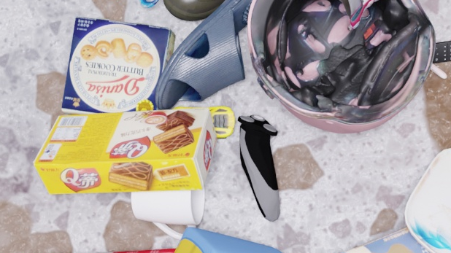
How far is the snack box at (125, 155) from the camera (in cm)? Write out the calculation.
Opposite edges: (36, 156), (214, 149)
Real span across the view ≈ 24.8 cm
Apparent span = √((214 - 36)² + (156 - 149)²) = 178 px
Focal length ≈ 670 px
Depth = focal length × real span / apparent span = 670 × 24.8 / 178 = 93.3 cm
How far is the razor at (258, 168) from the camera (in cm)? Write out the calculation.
Opposite edges: (258, 115), (264, 218)
Real span across the view ≈ 14.8 cm
Apparent span = √((264 - 258)² + (218 - 115)²) = 103 px
Depth = focal length × real span / apparent span = 670 × 14.8 / 103 = 96.3 cm
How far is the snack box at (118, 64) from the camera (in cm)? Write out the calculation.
Opposite edges: (69, 54), (172, 53)
Real span across the view ≈ 15.2 cm
Apparent span = √((172 - 69)² + (54 - 53)²) = 103 px
Depth = focal length × real span / apparent span = 670 × 15.2 / 103 = 98.9 cm
